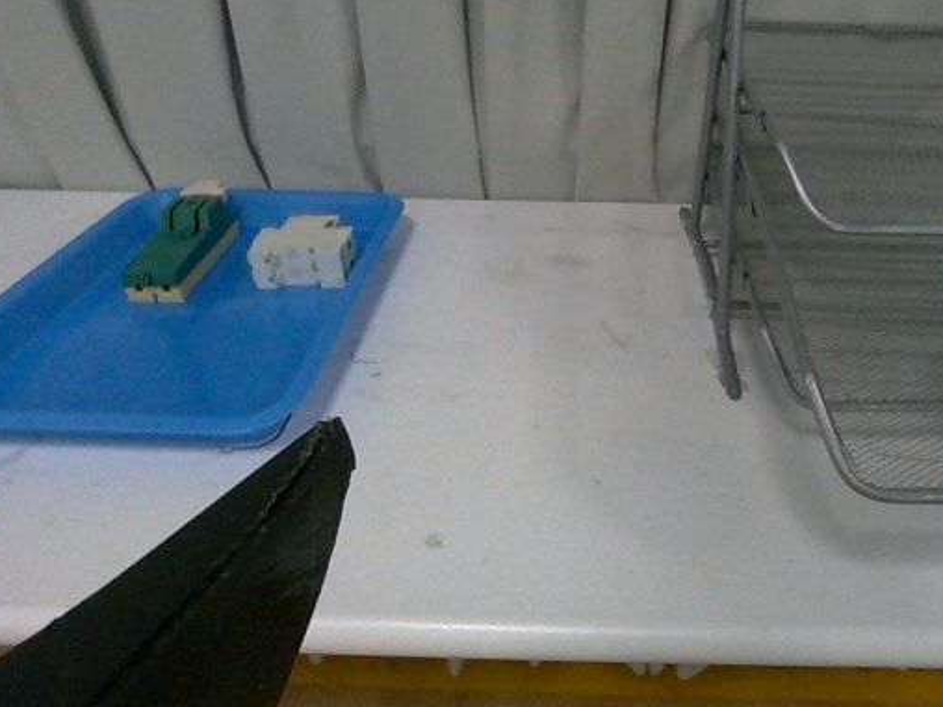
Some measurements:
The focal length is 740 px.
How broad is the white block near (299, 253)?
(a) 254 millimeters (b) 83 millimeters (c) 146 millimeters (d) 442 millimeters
(b)
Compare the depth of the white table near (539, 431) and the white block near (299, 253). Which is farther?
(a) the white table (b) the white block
(b)
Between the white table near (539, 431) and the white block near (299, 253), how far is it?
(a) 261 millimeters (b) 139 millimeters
(a)
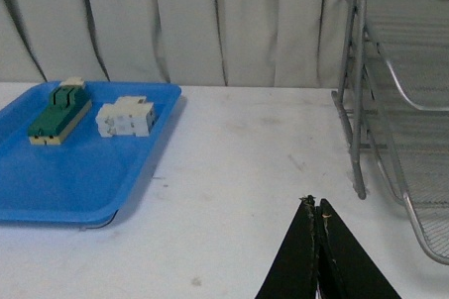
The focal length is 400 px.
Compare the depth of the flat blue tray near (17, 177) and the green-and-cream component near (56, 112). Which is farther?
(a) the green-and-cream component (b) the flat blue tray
(a)
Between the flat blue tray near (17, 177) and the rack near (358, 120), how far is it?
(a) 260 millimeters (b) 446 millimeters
(b)
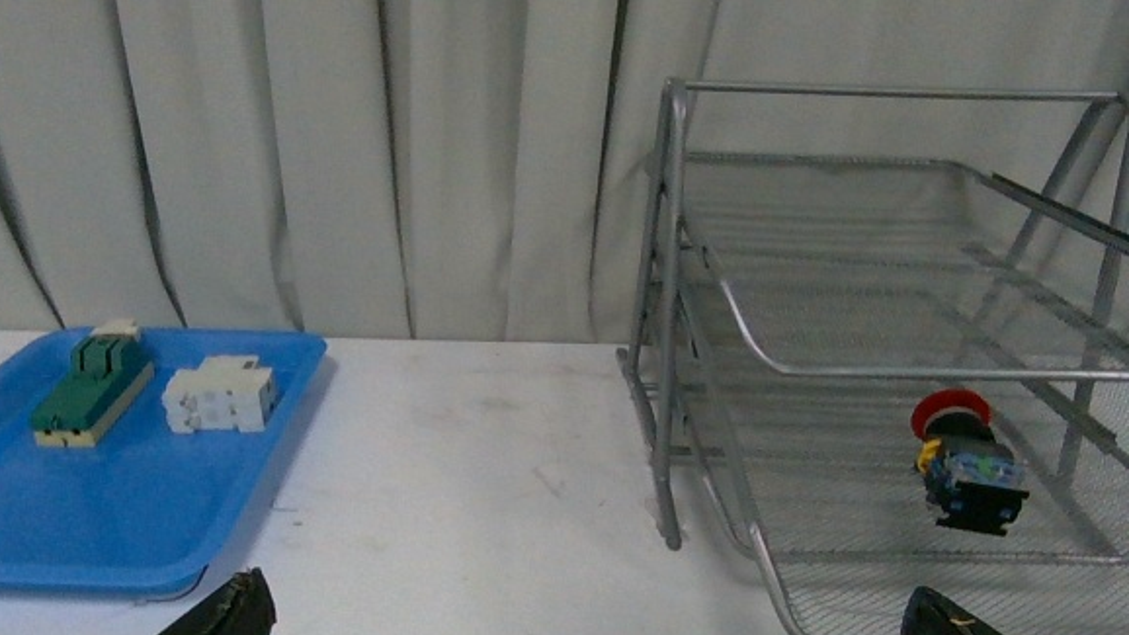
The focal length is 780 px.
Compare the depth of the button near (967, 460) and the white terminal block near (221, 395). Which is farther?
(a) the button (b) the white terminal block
(b)
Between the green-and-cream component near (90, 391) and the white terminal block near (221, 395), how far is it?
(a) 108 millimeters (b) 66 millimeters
(a)
